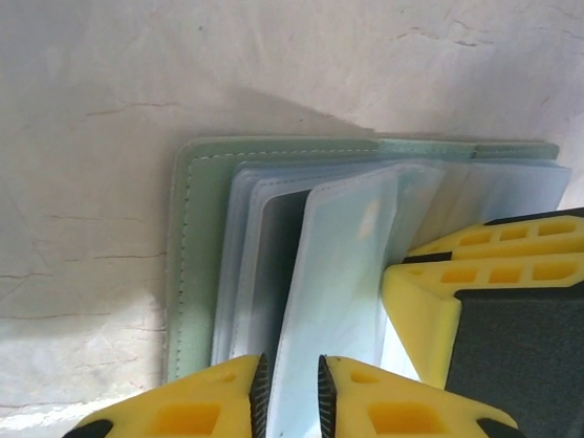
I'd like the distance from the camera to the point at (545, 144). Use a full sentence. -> The distance between the camera and the point at (545, 144) comes out to 16.7 centimetres.
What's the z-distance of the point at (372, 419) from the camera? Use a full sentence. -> The image puts the point at (372, 419) at a depth of 6.6 centimetres.
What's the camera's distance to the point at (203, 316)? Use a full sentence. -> The point at (203, 316) has a depth from the camera of 10.6 centimetres.
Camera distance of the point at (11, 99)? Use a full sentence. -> Seen from the camera, the point at (11, 99) lies at a depth of 6.8 centimetres.
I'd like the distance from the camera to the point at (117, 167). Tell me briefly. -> The point at (117, 167) sits 8.2 centimetres from the camera.
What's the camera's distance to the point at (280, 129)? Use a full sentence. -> The point at (280, 129) has a depth from the camera of 9.8 centimetres.
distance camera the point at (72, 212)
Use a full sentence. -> The image puts the point at (72, 212) at a depth of 8.1 centimetres.
